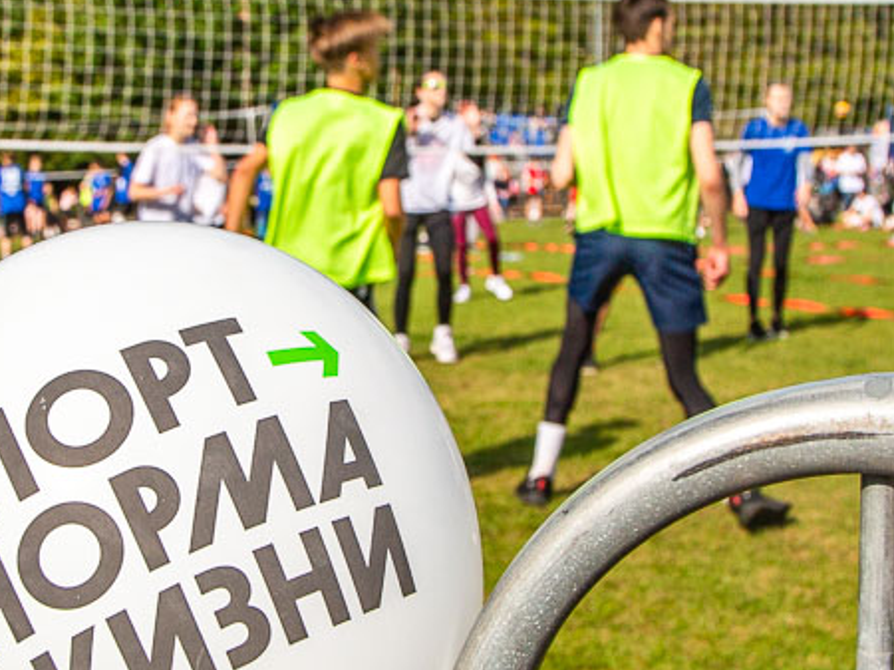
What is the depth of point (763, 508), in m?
4.680
